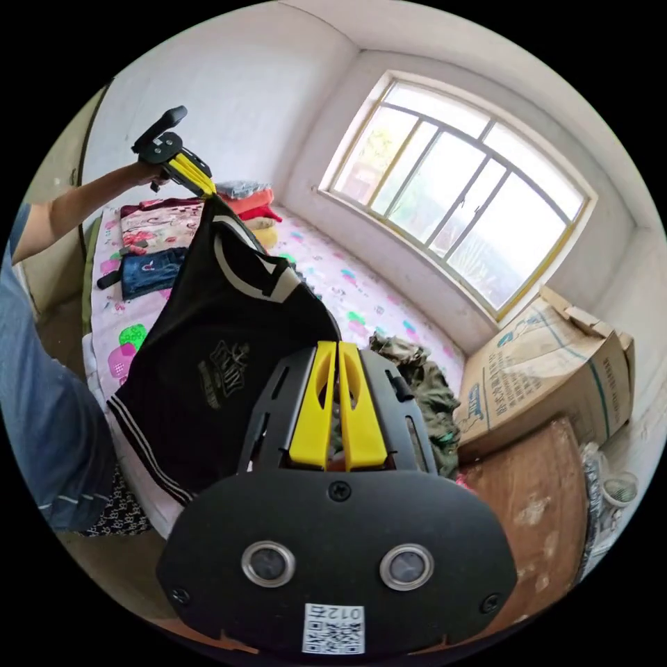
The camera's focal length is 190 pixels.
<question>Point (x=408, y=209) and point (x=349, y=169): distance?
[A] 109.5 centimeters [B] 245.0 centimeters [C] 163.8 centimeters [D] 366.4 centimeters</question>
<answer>A</answer>
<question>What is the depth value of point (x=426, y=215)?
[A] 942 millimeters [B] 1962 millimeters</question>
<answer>B</answer>
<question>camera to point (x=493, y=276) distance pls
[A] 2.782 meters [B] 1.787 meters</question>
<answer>B</answer>
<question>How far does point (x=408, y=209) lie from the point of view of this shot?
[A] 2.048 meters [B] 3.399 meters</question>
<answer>A</answer>
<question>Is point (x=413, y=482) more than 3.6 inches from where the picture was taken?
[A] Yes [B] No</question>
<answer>B</answer>
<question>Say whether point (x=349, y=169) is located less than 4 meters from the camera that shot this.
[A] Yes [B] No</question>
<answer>A</answer>
